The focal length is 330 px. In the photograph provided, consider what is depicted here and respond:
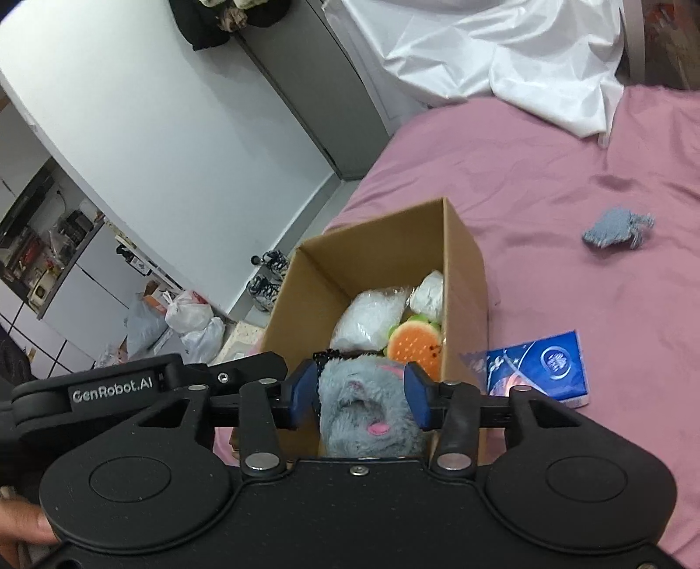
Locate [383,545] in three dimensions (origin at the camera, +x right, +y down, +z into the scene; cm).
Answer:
(0.4, 3.8, 3.7)

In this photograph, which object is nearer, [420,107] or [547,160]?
[547,160]

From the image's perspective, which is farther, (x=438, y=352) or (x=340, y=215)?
(x=340, y=215)

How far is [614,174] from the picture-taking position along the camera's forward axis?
24.7 cm

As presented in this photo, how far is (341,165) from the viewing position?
162.5 centimetres

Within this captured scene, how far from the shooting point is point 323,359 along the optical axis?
0.288 m

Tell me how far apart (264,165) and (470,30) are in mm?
1087

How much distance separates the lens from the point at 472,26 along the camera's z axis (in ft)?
1.720

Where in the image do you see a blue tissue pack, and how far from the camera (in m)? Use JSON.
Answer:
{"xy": [536, 366], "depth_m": 0.193}

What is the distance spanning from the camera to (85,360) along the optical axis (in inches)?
64.91

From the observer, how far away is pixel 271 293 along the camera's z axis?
3.925 ft

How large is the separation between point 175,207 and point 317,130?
78.7 cm

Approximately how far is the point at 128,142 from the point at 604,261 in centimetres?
137.8

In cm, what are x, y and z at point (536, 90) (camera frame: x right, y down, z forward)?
(28.5, -32.0, 39.5)

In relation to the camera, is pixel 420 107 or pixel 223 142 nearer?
pixel 420 107

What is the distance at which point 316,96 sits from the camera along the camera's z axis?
1286 mm

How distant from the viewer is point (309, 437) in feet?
0.840

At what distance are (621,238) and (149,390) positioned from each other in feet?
1.026

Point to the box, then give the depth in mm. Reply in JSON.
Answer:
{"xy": [464, 263], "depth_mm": 222}
